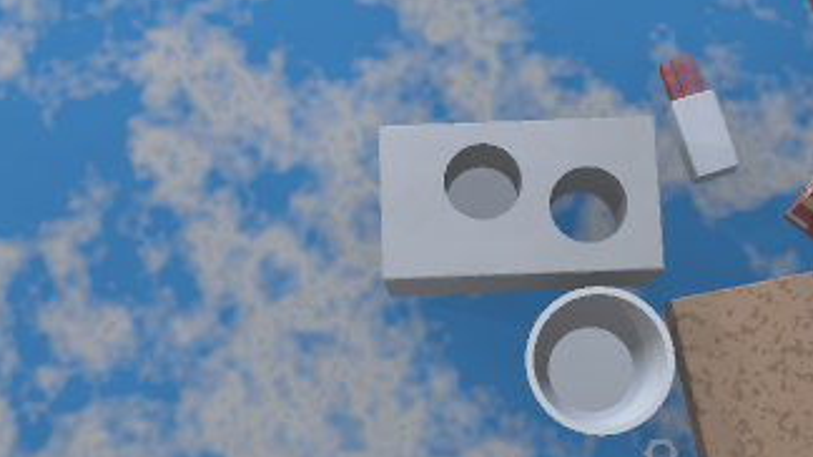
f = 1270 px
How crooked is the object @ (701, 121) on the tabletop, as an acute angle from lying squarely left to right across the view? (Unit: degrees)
73 degrees
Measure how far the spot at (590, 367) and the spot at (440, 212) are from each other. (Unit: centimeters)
7 centimetres
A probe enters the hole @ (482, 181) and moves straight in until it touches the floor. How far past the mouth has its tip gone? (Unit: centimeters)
3 centimetres
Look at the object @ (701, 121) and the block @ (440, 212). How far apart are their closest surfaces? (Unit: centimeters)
1 centimetre
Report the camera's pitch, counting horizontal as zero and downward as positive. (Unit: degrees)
78 degrees
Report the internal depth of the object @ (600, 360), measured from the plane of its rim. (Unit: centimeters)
3 centimetres
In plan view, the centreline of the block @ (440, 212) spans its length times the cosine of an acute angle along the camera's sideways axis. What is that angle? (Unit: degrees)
2 degrees
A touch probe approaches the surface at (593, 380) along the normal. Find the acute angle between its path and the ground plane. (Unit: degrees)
90 degrees
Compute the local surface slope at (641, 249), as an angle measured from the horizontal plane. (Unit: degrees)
0 degrees
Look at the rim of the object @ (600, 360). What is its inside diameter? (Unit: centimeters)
4 centimetres
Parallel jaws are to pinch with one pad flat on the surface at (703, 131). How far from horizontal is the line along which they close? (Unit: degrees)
90 degrees
